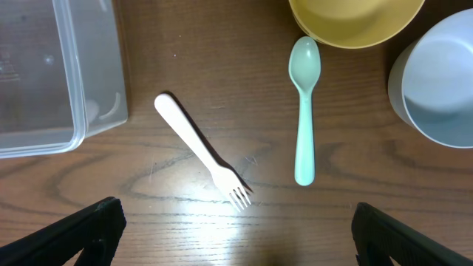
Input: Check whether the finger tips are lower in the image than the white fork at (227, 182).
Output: Yes.
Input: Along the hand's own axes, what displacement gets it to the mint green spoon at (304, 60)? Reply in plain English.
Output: The mint green spoon is 2.8 in to the right, 1.4 in up and 7.3 in forward.
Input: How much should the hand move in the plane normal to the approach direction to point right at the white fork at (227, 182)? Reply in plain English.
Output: The sideways and vertical offset from the gripper's axis to the white fork at (227, 182) is 0.4 in to the left and 3.9 in down.
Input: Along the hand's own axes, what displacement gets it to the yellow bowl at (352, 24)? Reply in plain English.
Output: The yellow bowl is 4.7 in to the right, 2.8 in up and 7.8 in forward.
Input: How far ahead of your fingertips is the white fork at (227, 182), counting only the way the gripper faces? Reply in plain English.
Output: Close to 6.3 in.
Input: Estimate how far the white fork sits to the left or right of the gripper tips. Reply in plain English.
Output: Looks like 0.4 in to the left.
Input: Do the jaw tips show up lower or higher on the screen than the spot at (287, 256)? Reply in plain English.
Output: The jaw tips are higher in the frame.
